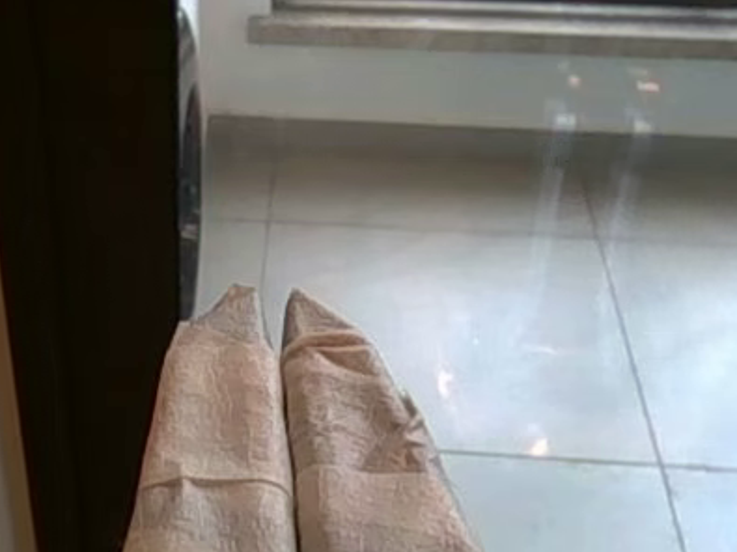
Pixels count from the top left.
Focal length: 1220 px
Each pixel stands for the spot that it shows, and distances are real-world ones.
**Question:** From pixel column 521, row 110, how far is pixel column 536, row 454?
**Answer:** 2.1 feet

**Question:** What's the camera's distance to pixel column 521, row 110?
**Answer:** 6.7 feet

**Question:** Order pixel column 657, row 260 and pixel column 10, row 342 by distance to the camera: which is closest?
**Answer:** pixel column 10, row 342

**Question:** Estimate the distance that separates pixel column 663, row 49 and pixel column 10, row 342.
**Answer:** 4.9 feet

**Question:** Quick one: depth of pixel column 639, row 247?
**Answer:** 6.3 feet

